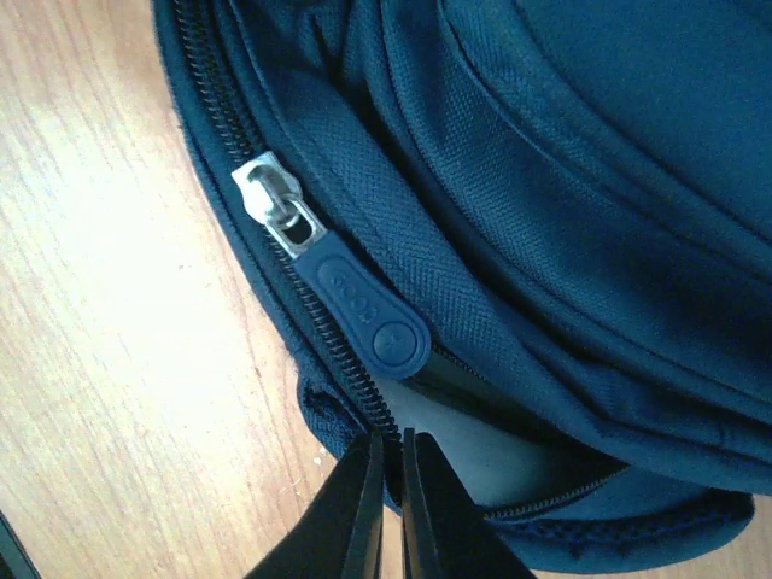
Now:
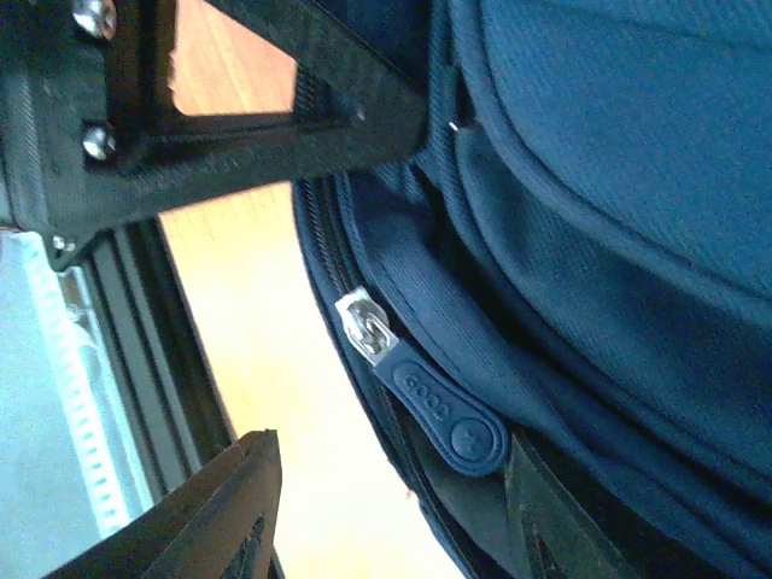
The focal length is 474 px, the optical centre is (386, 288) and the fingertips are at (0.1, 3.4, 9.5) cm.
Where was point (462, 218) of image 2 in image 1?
[381, 86]
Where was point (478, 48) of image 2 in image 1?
out of view
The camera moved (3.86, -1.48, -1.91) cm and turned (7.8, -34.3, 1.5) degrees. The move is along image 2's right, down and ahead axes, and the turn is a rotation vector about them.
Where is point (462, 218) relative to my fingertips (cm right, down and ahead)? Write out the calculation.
Same point in image 1: (381, 86)
Lens distortion: small
Corrected for the turn = (381, 86) rotated by (-7.8, 34.3, -1.5) degrees = (688, 126)
Shift in x = 688 - 462 = 226 px
Pixels from centre = 688 - 386 = 302 px
Depth = (focal length * move right - pixels from centre * move ahead) / shift = (474 * 3.86 - 302 * (-1.91)) / 226 = (1829.64 - (-576.82)) / 226 = 2406.46 / 226 = 10.6 cm
Right of the camera = (x - centre x) * depth / focal length = (462 - 386) * 10.6 / 474 = 1.7 cm
Down from the camera = (y - centre y) * depth / focal length = (218 - 288) * 10.6 / 474 = -1.6 cm
From the fingertips = (right, down, depth) - fingertips = (1.7, -1.6, 10.6) - (0.1, 3.4, 9.5) = (1.6, -5.0, 1.1) cm
Would closing now pinch that exact spot? no
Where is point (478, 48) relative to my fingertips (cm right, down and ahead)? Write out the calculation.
Same point in image 1: out of view, so can't triangulate
Estimated depth: about 7.5 cm
Right of the camera = (x - centre x) * depth / focal length = (478 - 386) * 7.5 / 474 = 1.5 cm
Down from the camera = (y - centre y) * depth / focal length = (48 - 288) * 7.5 / 474 = -3.8 cm
From the fingertips = (right, down, depth) - fingertips = (1.5, -3.8, 7.5) - (0.1, 3.4, 9.5) = (1.4, -7.2, -2.0) cm
Would closing now pinch that exact spot? no
